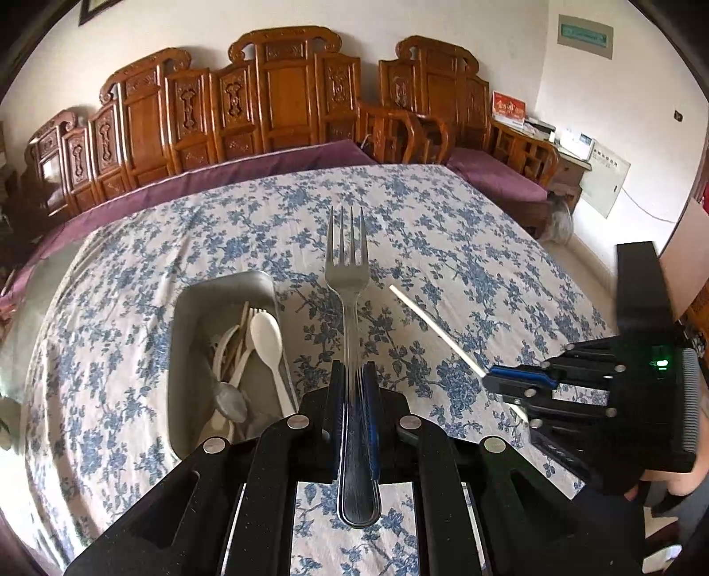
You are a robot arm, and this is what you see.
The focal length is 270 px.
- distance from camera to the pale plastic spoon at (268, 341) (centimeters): 28.8
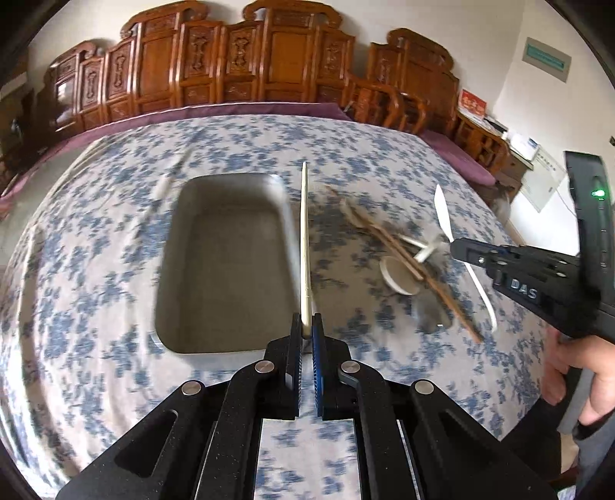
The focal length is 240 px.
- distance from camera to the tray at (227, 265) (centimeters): 24.5
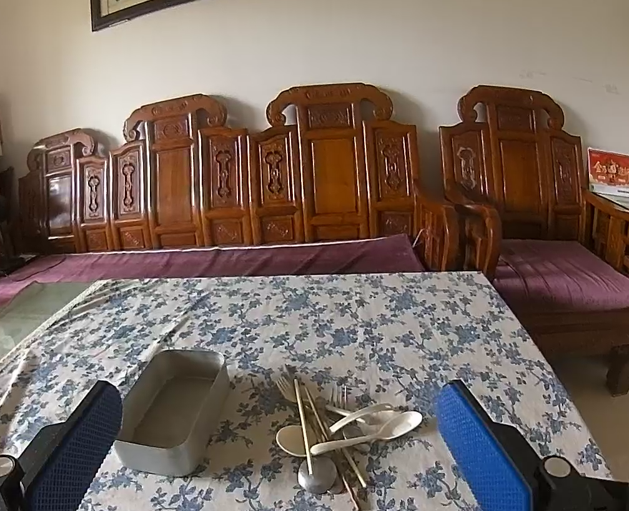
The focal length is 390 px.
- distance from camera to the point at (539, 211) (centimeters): 146.3
